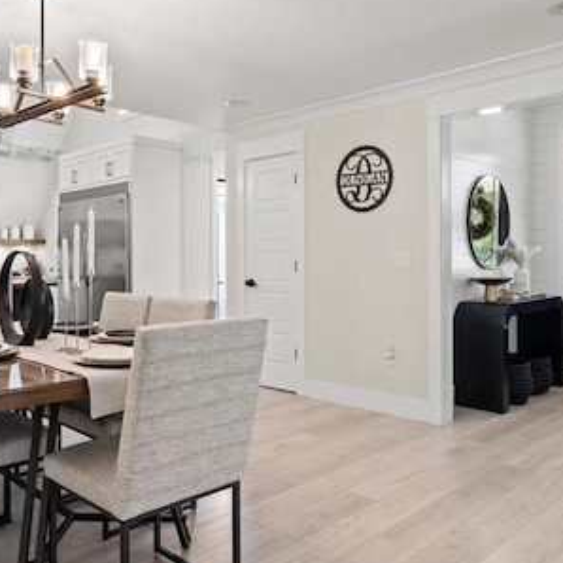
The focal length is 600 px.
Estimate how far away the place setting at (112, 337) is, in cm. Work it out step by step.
Edge pixels: (93, 337), (134, 337)
Actual span ≈ 18.5 cm
Span in pixels = 134 - 93 = 41 px
Depth = focal length × actual span / span in pixels = 600 × 18.5 / 41 = 270.7 cm
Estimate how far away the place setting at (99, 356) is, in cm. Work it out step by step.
Edge pixels: (75, 356), (132, 358)
Actual span ≈ 20.8 cm
Span in pixels = √((132 - 75)² + (358 - 356)²) = 57 px
Depth = focal length × actual span / span in pixels = 600 × 20.8 / 57 = 218.9 cm
